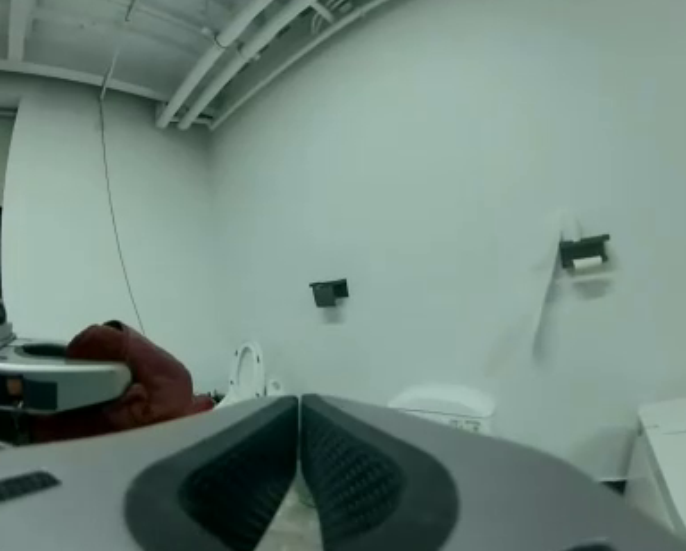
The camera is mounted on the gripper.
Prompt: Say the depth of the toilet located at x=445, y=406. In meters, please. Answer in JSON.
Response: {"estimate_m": 0.88}

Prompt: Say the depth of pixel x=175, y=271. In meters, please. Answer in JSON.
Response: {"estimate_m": 1.75}

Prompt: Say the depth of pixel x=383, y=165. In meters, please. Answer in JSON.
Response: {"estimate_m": 1.26}

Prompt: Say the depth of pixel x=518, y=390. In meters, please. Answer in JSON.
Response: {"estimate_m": 1.02}

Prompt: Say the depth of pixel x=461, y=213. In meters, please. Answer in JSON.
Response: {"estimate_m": 1.10}

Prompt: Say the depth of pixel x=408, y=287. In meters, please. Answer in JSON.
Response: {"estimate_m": 1.26}

